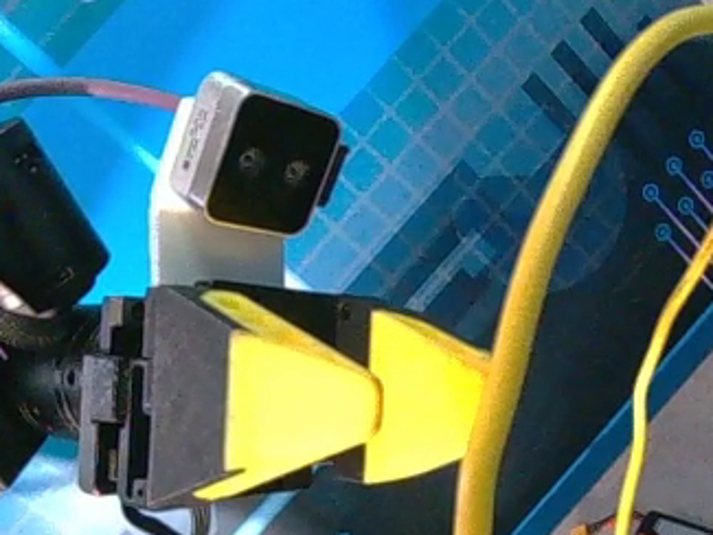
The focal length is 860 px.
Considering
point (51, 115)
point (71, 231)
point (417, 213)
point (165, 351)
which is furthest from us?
point (417, 213)

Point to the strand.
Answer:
(512, 371)

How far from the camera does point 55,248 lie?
0.309 metres

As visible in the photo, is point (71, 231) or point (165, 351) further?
point (71, 231)

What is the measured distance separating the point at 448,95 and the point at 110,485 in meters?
0.622

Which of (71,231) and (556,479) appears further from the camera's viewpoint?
(556,479)

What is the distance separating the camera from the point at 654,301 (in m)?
0.863

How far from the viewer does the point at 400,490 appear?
2.754 ft

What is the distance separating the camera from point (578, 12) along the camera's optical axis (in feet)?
2.709

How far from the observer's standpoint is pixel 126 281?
0.778 metres

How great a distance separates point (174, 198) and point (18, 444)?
12.9 cm

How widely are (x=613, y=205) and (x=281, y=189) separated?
63.0 cm

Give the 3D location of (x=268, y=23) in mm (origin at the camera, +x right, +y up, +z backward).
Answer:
(-73, 210, -780)

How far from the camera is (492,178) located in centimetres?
82.4

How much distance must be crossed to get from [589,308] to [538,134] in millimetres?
179

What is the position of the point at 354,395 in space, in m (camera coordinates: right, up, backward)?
(0.000, -0.031, -0.207)

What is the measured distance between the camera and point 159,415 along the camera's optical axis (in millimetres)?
226

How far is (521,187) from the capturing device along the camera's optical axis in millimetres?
830
